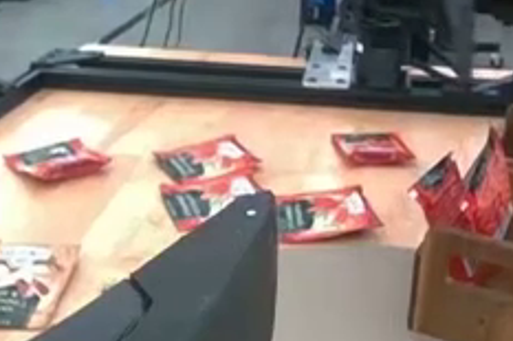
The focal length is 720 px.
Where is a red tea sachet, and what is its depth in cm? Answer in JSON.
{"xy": [212, 159], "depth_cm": 61.1}
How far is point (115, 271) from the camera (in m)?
0.448
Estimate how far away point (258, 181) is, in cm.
58.0
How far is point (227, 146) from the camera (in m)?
0.639
